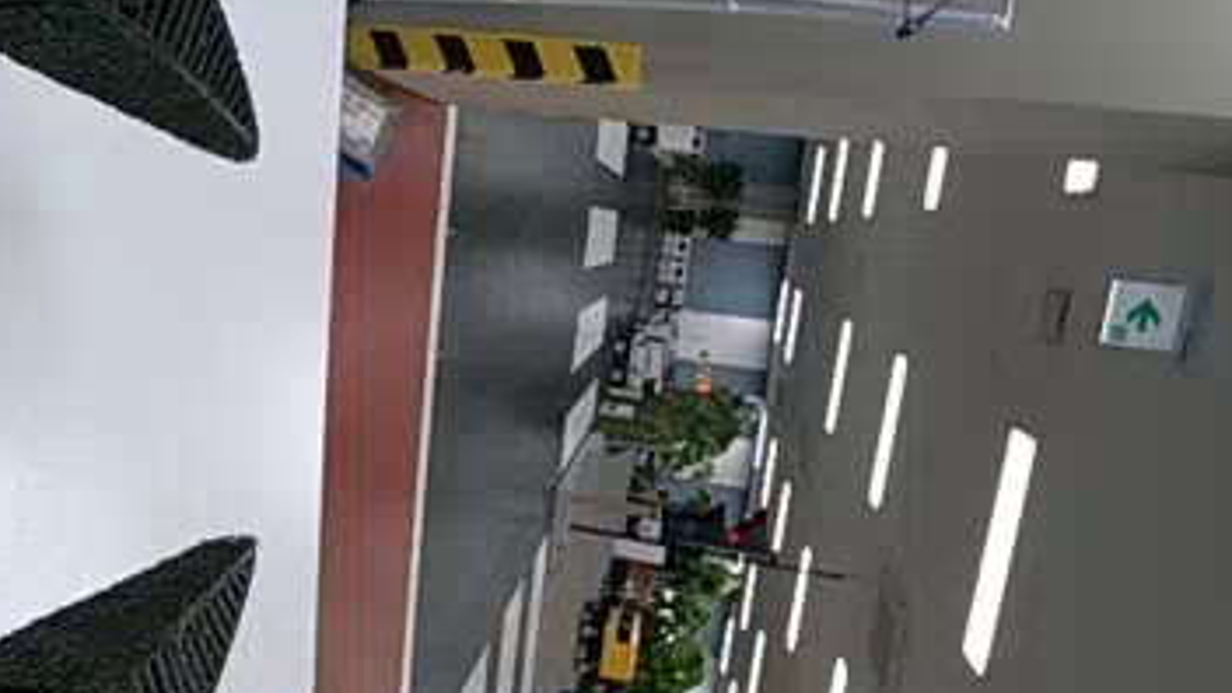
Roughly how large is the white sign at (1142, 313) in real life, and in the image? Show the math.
Real size ≈ 22.6 cm
Edge pixels: (1139, 349), (1146, 283)
Size in pixels = √((1146 - 1139)² + (349 - 283)²) = 66 px
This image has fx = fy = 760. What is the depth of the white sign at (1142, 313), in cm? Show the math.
Distance = focal length × real size / size in pixels = 760 × 22.6 / 66 = 260.2 cm
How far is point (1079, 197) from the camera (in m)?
3.497
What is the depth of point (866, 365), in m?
7.230
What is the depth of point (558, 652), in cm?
785.8
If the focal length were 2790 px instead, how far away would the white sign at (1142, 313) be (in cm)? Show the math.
Distance = focal length × real size / size in pixels = 2790 × 22.6 / 66 = 955.4 cm
